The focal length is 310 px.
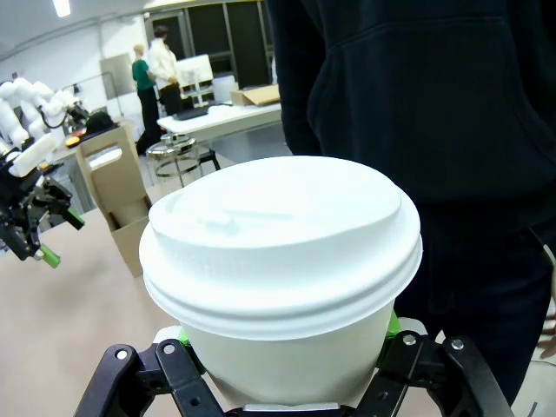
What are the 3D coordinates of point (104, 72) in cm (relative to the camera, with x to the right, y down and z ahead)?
(-323.4, -266.3, 487.3)

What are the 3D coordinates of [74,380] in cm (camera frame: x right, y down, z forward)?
(-26.0, 21.1, 30.4)

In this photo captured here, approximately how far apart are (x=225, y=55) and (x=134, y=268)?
6.570 metres

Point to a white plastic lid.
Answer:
(280,233)

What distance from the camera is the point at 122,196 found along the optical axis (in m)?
0.513

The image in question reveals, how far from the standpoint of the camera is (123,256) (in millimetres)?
468

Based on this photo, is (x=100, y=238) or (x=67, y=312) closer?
(x=67, y=312)

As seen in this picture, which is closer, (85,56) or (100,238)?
(100,238)

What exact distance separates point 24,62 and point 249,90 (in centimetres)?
518.8

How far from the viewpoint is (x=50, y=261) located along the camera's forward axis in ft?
1.212

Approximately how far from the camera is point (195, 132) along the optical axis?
1436 mm

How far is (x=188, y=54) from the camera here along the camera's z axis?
5621mm

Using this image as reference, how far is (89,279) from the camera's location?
495mm

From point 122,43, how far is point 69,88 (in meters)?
1.294

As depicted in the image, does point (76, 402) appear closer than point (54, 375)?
Yes

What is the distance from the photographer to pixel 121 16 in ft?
15.088

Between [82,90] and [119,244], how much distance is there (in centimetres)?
592.8

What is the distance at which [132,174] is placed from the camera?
0.512 metres
